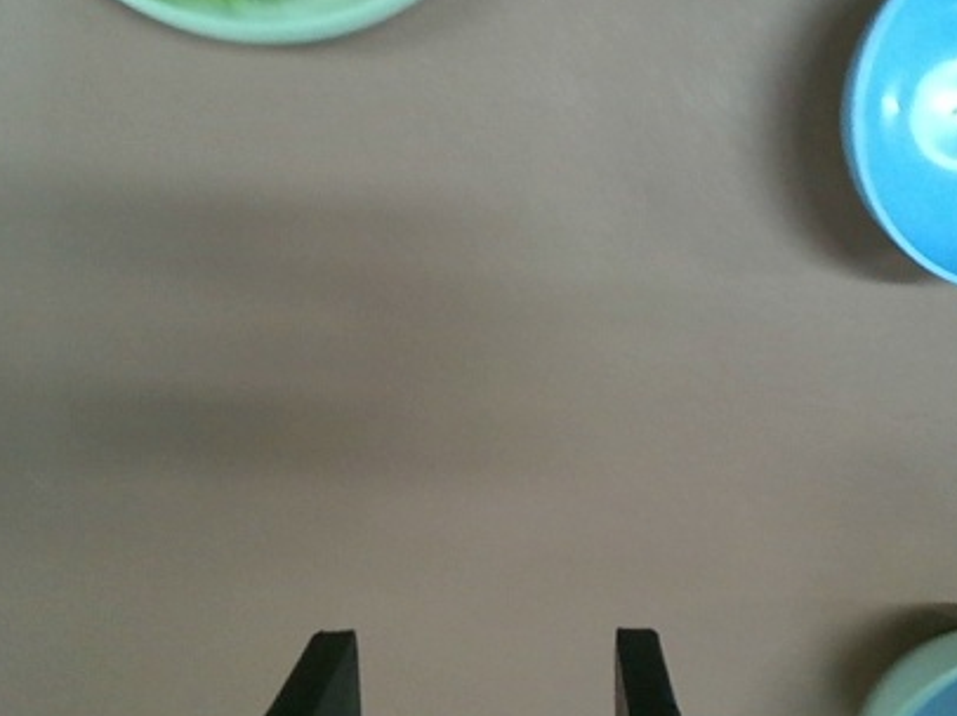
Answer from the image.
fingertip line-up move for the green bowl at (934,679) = right by 0.18 metres, down by 0.10 metres
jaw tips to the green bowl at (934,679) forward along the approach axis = 0.21 metres
